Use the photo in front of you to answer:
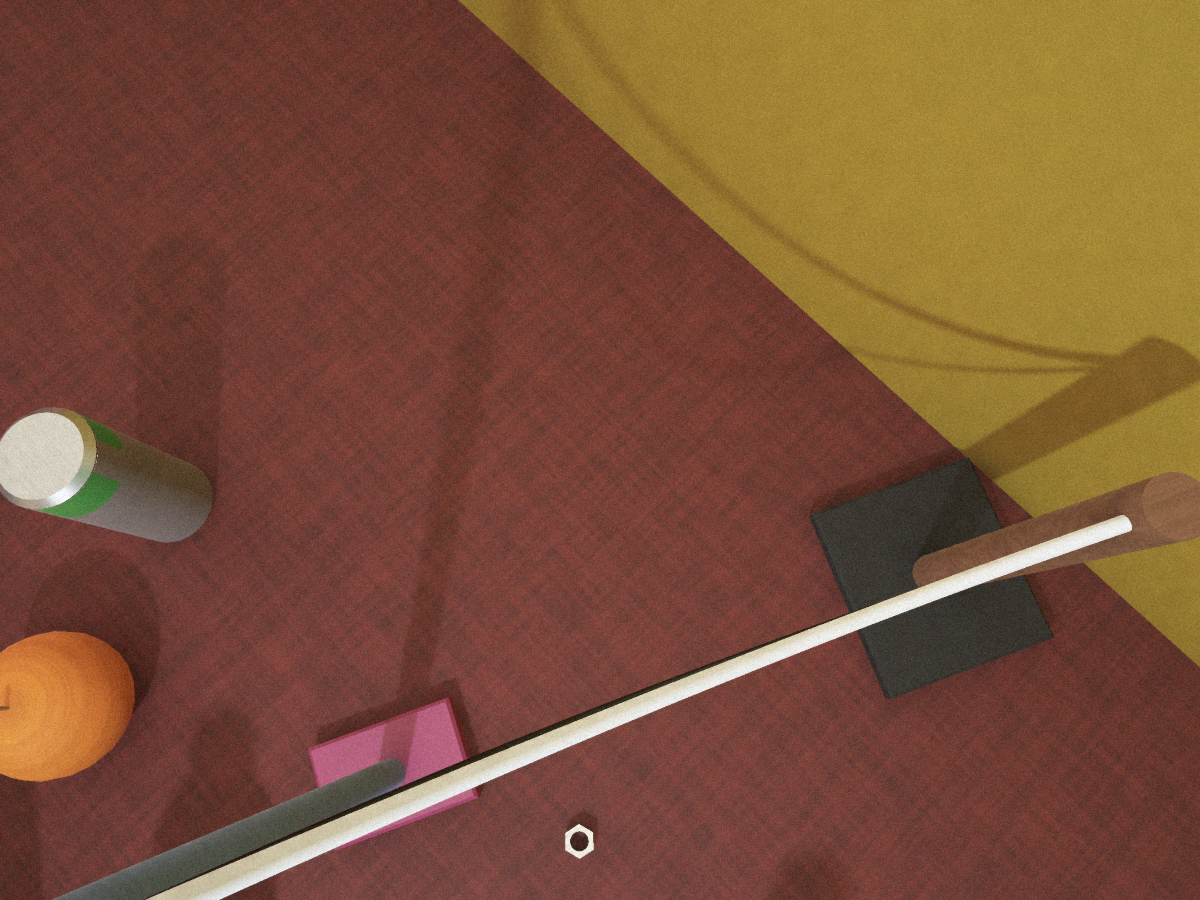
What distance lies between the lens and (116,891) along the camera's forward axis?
0.727 ft

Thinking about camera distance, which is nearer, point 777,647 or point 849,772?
point 777,647

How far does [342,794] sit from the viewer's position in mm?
393

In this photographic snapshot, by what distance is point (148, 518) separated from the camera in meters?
0.495

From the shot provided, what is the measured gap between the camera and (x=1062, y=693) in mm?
514

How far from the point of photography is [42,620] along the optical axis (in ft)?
1.782

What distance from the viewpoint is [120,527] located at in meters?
0.489

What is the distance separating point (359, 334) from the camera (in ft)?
1.912

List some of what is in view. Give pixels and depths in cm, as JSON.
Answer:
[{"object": "nut", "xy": [572, 848], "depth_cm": 49.4}]

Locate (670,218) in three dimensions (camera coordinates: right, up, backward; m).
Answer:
(0.049, 0.162, -0.597)

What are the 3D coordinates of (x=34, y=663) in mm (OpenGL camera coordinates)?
(-309, -117, -467)

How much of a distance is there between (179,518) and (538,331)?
0.254 m

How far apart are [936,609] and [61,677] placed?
1.638ft

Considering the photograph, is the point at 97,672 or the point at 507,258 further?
the point at 507,258

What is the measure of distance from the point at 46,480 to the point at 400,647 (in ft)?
0.703

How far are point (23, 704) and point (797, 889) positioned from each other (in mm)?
440

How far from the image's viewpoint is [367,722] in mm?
522

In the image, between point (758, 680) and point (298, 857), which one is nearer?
point (298, 857)
